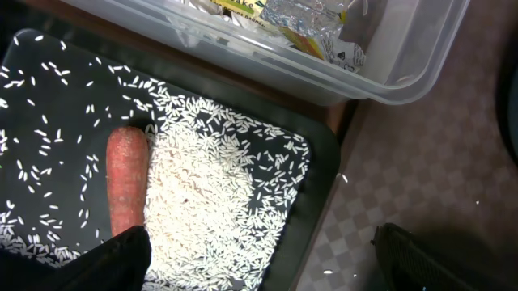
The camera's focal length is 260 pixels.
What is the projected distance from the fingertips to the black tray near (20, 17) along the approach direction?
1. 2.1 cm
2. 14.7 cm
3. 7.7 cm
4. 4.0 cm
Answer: 2. 14.7 cm
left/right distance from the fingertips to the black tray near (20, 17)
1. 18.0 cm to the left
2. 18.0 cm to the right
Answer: 1. 18.0 cm to the left
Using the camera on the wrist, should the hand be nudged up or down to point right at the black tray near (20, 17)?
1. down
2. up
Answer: 2. up
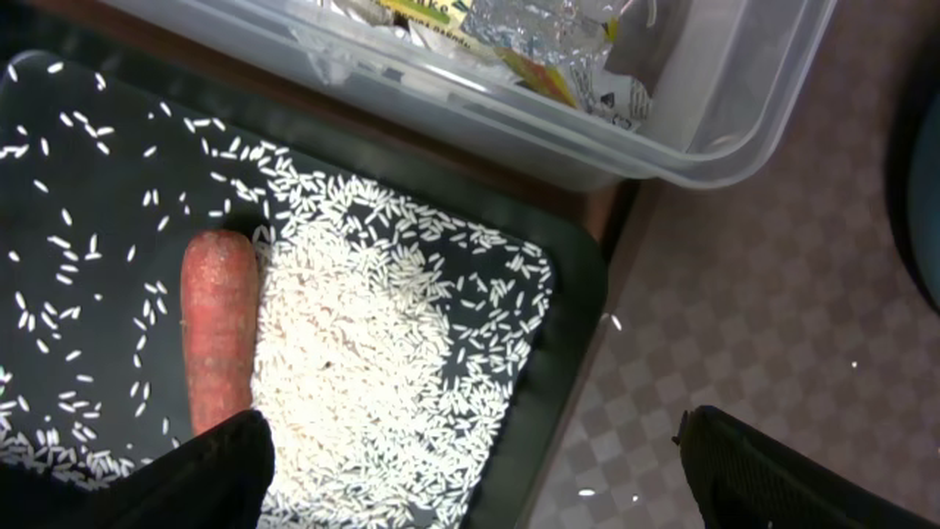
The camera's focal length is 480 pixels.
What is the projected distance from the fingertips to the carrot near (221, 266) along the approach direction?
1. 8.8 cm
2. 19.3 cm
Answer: 1. 8.8 cm
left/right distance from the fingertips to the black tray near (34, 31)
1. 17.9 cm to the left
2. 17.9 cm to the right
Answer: 1. 17.9 cm to the left
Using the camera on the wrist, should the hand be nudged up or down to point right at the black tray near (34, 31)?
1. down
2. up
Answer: 2. up
